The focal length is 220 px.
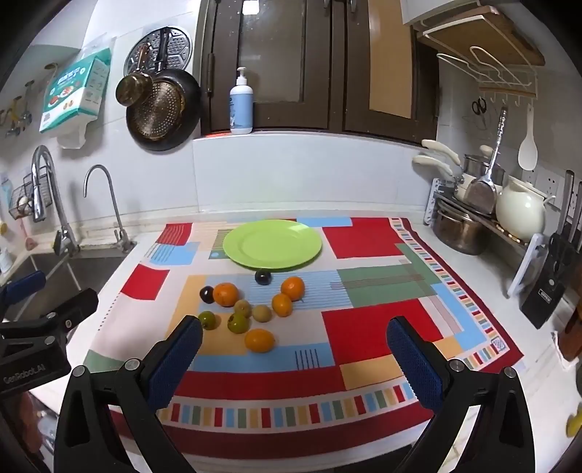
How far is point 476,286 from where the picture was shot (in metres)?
0.390

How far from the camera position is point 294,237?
543 mm

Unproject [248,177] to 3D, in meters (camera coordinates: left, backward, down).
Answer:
(0.120, -0.562, -0.192)

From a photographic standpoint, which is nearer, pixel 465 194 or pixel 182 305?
pixel 182 305

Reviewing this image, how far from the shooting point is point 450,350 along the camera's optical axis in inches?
10.19

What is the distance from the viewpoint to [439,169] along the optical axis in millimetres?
598

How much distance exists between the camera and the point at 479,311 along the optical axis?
0.321 metres

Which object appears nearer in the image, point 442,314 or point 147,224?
point 442,314

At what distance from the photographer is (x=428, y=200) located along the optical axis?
2.150 feet

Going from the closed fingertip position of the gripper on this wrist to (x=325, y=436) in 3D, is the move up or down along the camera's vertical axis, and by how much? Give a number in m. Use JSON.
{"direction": "down", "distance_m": 0.162}

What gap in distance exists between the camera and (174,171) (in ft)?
1.704

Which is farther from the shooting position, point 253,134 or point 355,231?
point 355,231

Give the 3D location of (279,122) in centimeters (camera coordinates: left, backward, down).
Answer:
(4.2, -55.5, -35.7)

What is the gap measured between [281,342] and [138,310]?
0.842 ft

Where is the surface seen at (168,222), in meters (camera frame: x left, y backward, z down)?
(0.365, -0.576, -0.080)

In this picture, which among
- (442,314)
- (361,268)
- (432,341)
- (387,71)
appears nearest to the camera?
(432,341)

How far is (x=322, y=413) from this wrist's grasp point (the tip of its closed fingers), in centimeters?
16.6

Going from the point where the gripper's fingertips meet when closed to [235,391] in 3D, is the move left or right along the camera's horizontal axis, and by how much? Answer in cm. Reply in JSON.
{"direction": "left", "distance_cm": 7.0}

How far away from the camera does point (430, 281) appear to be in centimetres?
41.2

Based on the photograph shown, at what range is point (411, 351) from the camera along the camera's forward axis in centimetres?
7.6

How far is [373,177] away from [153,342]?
654mm

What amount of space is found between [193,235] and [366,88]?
65.3 cm

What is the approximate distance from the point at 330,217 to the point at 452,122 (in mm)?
543

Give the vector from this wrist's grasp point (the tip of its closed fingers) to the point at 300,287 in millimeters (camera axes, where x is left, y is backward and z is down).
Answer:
(-9, -223, 23)

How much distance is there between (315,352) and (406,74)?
815 mm

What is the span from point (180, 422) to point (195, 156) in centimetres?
56.9

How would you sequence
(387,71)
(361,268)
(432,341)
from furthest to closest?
(387,71), (361,268), (432,341)
